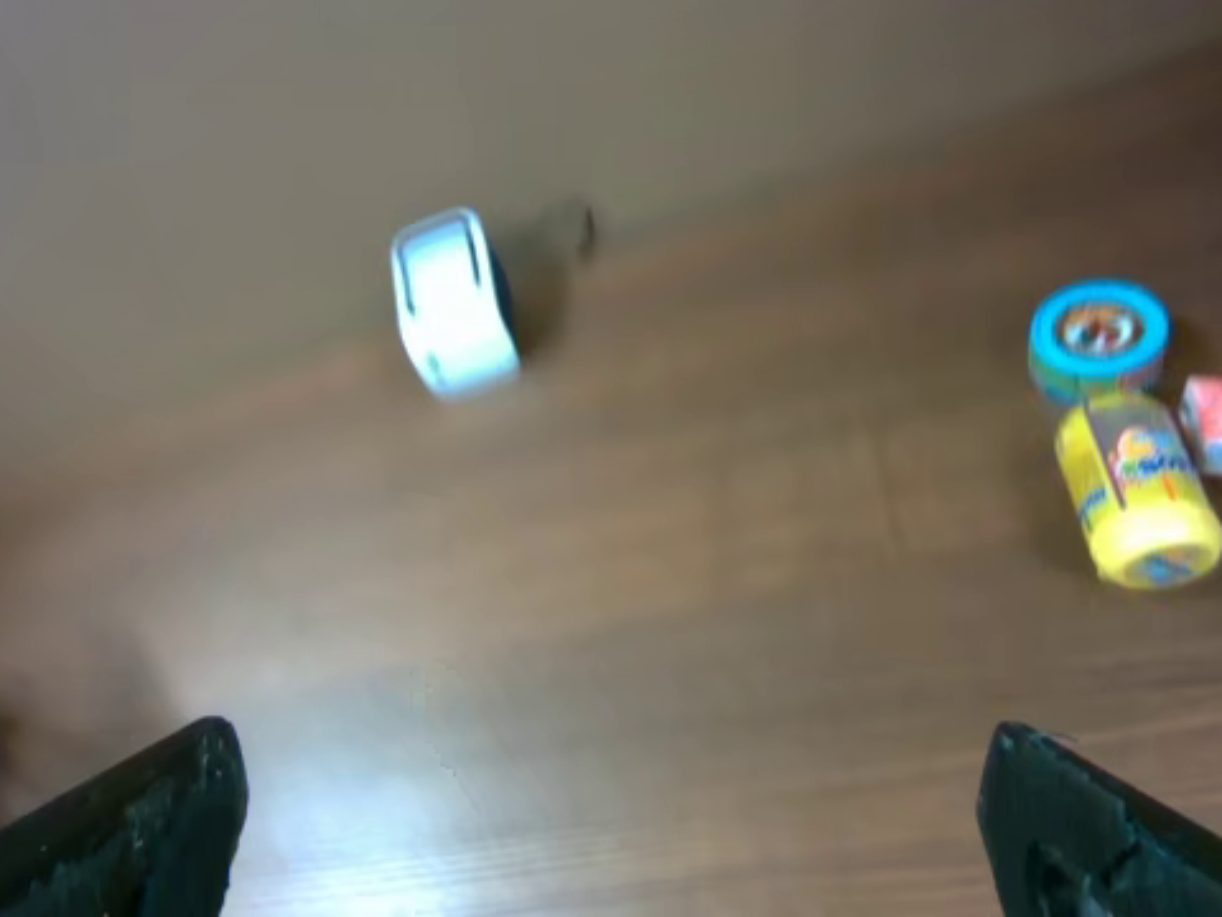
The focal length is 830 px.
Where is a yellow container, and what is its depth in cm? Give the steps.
Position in the image: (1154, 531)
Endpoints: (1092, 398), (1175, 584)
Span in pixels = sqrt((1175 - 1092)^2 + (584 - 398)^2) = 204 px
Physical span ≈ 10.2 cm
Depth = focal length * physical span / span in pixels = 830 * 10.2 / 204 = 41.5 cm
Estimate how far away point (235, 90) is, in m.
0.66
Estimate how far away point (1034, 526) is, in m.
0.47
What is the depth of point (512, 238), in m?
0.78
